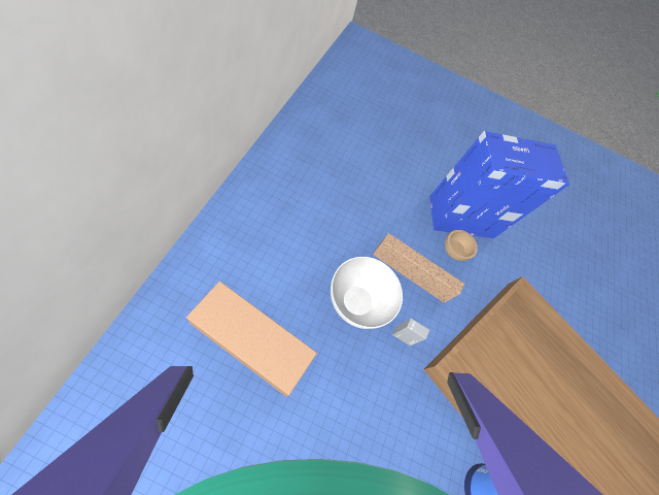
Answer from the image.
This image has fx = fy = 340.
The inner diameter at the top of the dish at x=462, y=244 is 47 mm.
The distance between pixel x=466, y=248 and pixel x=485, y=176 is 162 mm.
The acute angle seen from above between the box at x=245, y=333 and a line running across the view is 33°.
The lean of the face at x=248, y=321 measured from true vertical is 90°.
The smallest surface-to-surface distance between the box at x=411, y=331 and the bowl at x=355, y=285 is 17 mm.
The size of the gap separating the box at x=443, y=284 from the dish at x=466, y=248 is 56 mm.
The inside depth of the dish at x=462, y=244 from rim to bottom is 21 mm.
